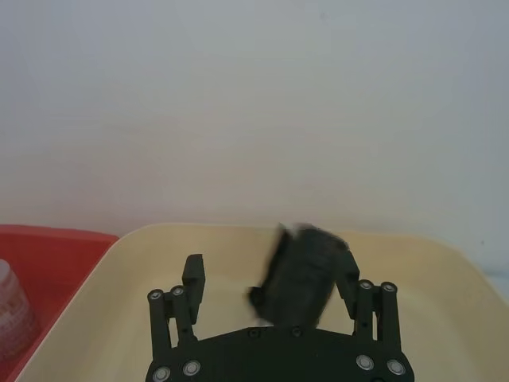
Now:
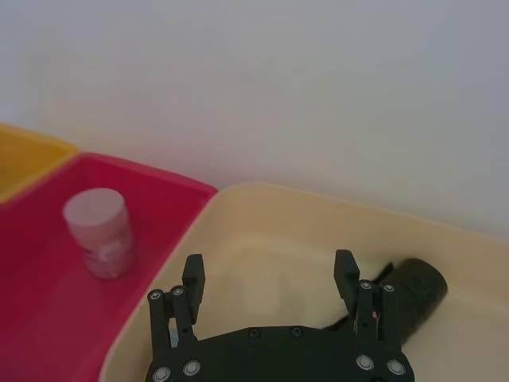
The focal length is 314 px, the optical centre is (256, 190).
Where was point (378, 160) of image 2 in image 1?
[276, 188]
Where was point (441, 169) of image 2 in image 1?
[330, 184]
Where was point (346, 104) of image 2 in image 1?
[234, 145]
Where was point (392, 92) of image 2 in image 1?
[267, 128]
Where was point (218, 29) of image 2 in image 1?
[106, 102]
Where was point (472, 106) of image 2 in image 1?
[332, 127]
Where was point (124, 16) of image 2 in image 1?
[15, 104]
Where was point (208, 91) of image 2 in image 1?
[111, 158]
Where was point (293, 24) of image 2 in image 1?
[169, 87]
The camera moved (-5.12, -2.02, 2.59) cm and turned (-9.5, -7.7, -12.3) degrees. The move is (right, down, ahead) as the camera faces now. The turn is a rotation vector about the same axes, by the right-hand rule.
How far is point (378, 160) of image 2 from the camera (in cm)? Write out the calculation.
In image 1: (276, 188)
Lens distortion: small
Without the rotation = (276, 188) rotated by (9.5, 7.7, 12.3) degrees = (325, 144)
Shift in x = 325 − 378 = -53 px
Pixels from centre = 325 − 256 = 69 px
Depth = (focal length × move right − pixels from centre × move ahead) ÷ shift = (314 × (-5.12) − 69 × 2.59) ÷ (-53) = (-1607.68 − 178.71) ÷ (-53) = -1786.39 ÷ (-53) = 33.7 cm
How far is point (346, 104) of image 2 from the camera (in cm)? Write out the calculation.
In image 1: (234, 145)
Lens distortion: small
Without the rotation = (234, 145) rotated by (9.5, 7.7, 12.3) degrees = (292, 91)
Shift in x = 292 − 346 = -54 px
Pixels from centre = 292 − 256 = 36 px
Depth = (focal length × move right − pixels from centre × move ahead) ÷ shift = (314 × (-5.12) − 36 × 2.59) ÷ (-54) = (-1607.68 − 93.24) ÷ (-54) = -1700.92 ÷ (-54) = 31.5 cm
